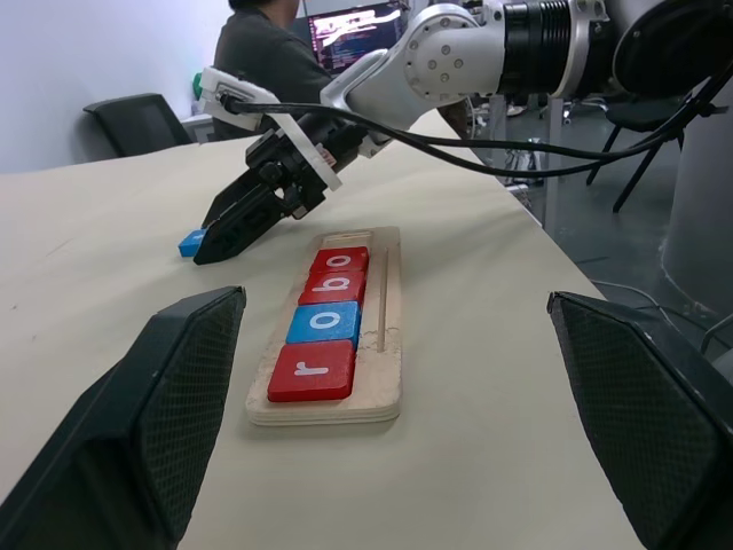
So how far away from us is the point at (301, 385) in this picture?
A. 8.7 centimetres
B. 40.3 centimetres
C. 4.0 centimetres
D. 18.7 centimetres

D

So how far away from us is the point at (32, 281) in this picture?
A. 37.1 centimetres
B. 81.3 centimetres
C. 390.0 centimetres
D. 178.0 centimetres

A

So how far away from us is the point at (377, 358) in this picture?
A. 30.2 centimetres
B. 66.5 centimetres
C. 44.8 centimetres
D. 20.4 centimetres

D

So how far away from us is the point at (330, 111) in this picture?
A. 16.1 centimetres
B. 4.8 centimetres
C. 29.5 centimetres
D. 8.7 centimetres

C

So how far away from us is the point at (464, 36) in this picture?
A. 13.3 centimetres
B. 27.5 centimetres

B

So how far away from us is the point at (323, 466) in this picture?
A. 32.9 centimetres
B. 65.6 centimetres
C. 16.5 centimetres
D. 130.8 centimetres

C

